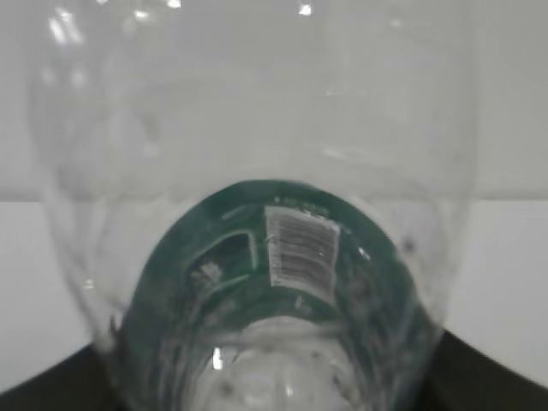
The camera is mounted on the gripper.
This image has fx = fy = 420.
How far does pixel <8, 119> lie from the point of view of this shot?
46.5 centimeters
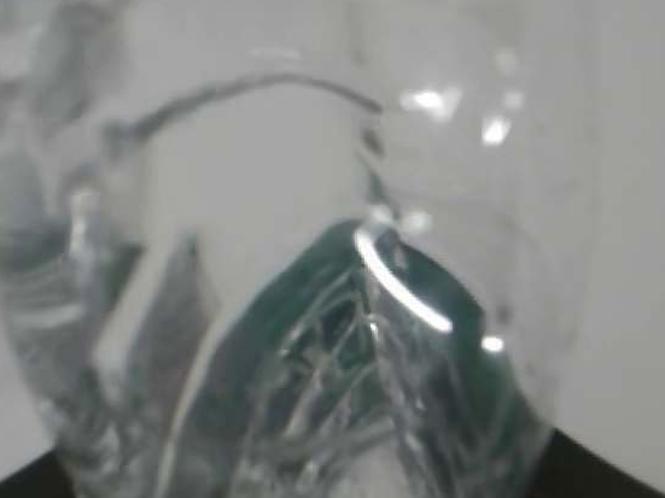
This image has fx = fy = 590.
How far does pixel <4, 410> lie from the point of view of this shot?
26.7 centimeters
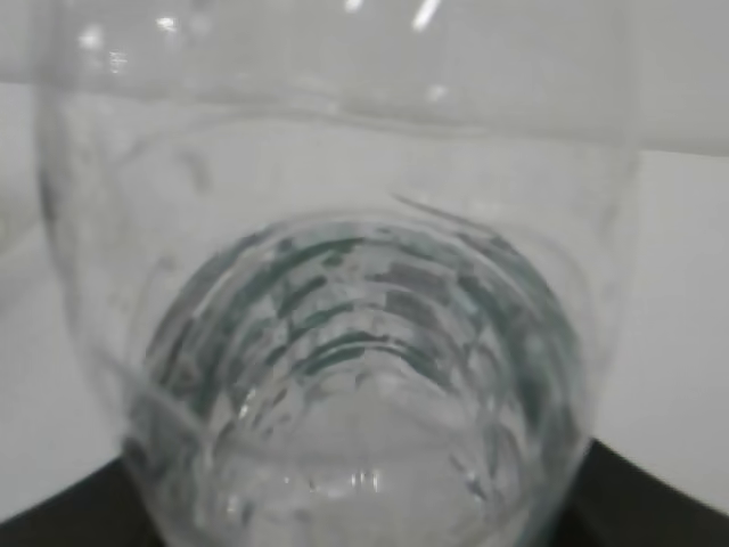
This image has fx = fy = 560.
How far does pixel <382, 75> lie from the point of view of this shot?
39.0 centimeters
